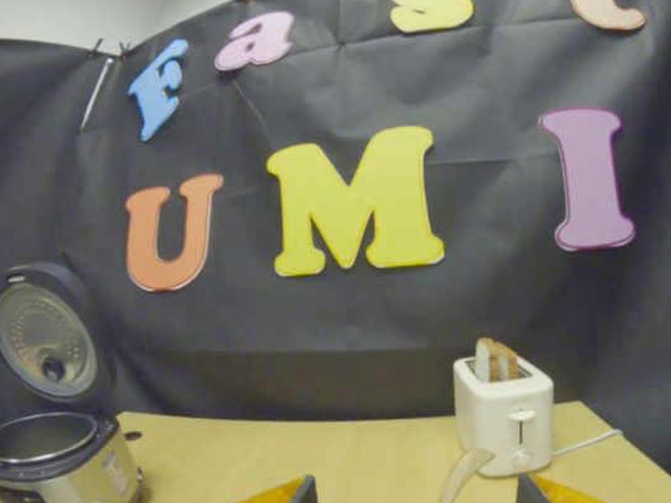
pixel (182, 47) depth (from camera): 1.116m
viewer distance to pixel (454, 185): 0.759m
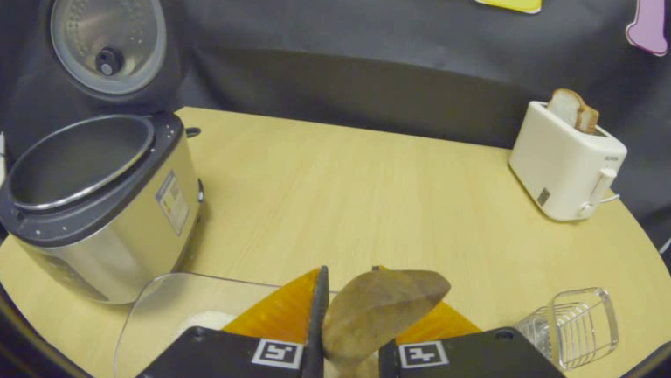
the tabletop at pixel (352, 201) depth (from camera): 0.432m
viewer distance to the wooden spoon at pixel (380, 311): 0.081m
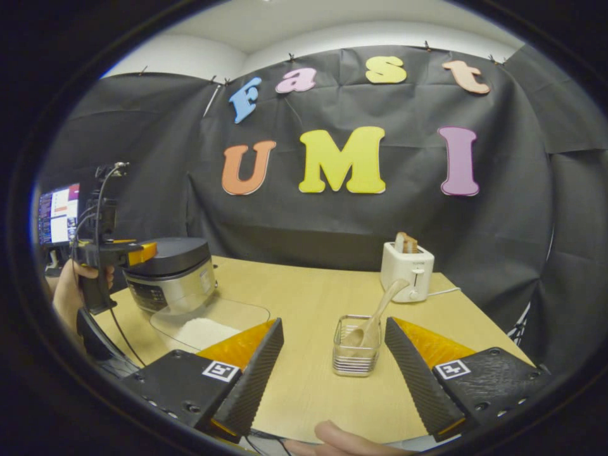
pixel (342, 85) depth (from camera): 0.767m
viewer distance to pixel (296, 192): 0.882m
